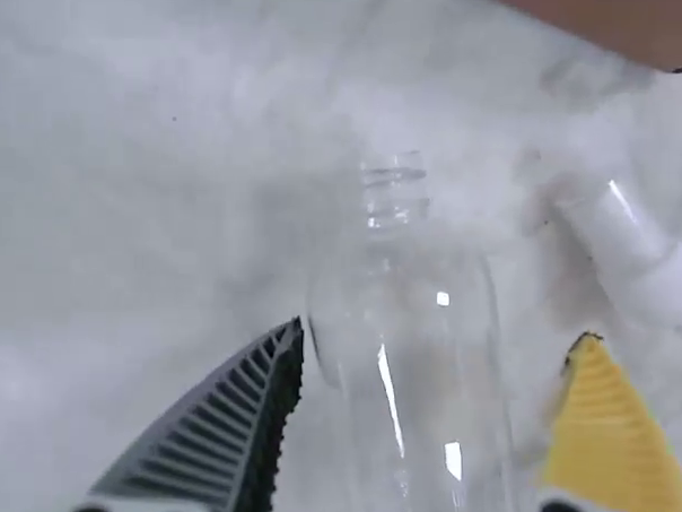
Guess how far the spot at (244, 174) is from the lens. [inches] around 5.3 in
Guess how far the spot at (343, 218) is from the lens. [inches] around 5.6 in
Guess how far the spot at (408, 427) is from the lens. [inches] around 6.0 in
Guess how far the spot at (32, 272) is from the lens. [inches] around 5.1 in
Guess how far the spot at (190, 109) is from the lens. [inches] around 5.2 in
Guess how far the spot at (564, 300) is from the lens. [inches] around 6.1 in
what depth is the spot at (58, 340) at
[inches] around 5.2 in
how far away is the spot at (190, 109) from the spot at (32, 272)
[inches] around 2.3 in
